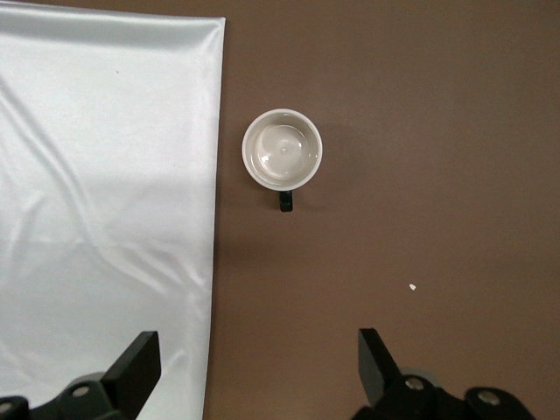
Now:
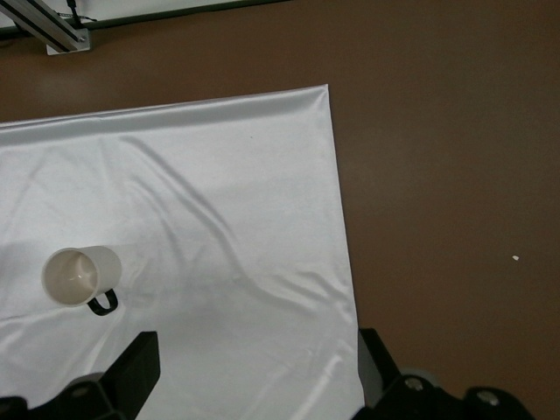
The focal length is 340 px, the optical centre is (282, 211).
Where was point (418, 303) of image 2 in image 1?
[285, 313]
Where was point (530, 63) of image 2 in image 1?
[500, 45]
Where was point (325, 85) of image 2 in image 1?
[221, 19]
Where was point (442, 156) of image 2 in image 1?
[354, 146]
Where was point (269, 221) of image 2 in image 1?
[126, 184]
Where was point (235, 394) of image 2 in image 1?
[66, 365]
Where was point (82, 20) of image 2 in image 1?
out of view
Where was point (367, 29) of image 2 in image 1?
out of view
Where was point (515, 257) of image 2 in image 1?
[412, 286]
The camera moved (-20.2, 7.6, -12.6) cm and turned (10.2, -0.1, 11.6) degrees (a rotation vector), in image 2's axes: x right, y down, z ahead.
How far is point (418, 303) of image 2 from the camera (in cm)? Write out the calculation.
In image 1: (285, 313)
Lens distortion: small
Without the rotation = (285, 313) rotated by (-10.2, 0.1, -11.6) degrees = (314, 380)
Disparity in x = 314 - 418 = -104 px
Pixels from centre = 314 - 282 = 32 px
Depth = (focal length * move right - pixels from centre * move ahead) / disparity = (340 * (-20.2) - 32 * (-12.6)) / (-104) = (-6868 - (-403.2)) / (-104) = -6464.8 / (-104) = 62.2 cm
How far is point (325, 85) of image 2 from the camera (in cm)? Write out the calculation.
In image 1: (221, 19)
Lens distortion: small
Without the rotation = (221, 19) rotated by (-10.2, 0.1, -11.6) degrees = (197, 106)
Disparity in x = 197 - 325 = -128 px
Pixels from centre = 197 - 282 = -85 px
Depth = (focal length * move right - pixels from centre * move ahead) / disparity = (340 * (-20.2) - (-85) * (-12.6)) / (-128) = (-6868 - 1071) / (-128) = -7939 / (-128) = 62.0 cm
